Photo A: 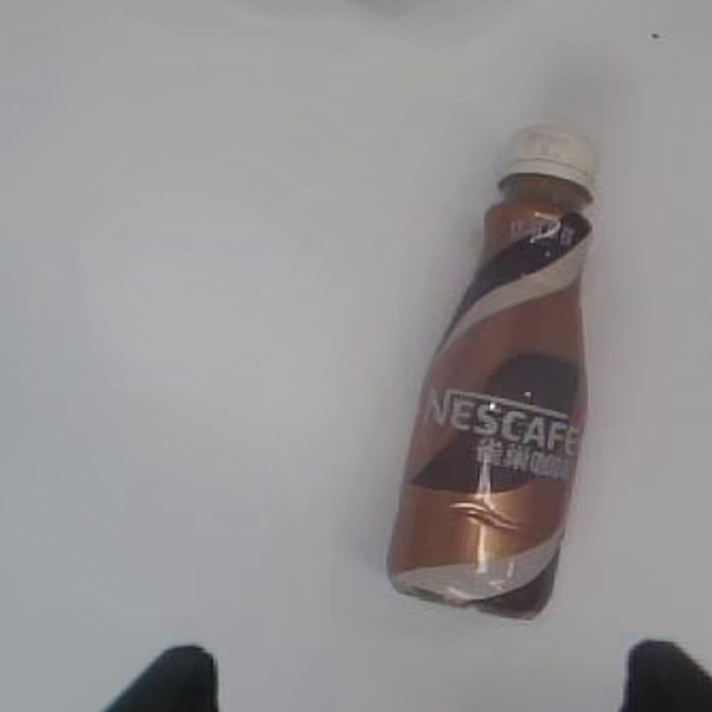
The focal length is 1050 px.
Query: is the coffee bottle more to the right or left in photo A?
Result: right
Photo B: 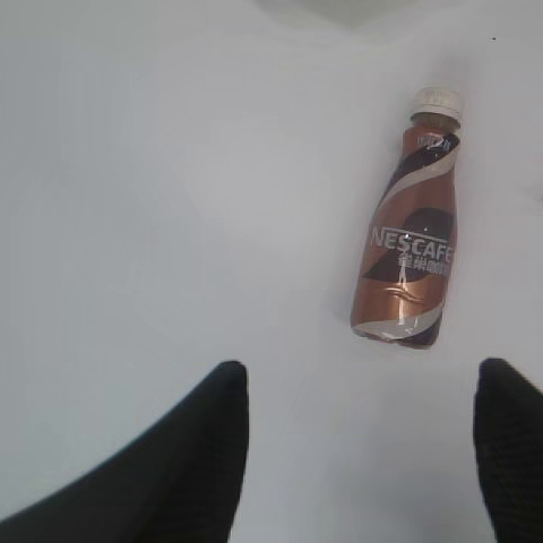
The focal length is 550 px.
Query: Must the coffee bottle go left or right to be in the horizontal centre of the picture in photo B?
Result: left
